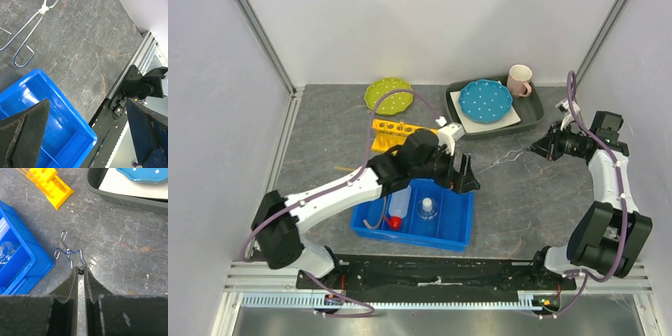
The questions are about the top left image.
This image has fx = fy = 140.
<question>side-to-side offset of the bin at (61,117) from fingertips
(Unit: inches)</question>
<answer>Left 2.6 in</answer>
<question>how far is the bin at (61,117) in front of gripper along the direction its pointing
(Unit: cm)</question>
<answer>7.2 cm</answer>
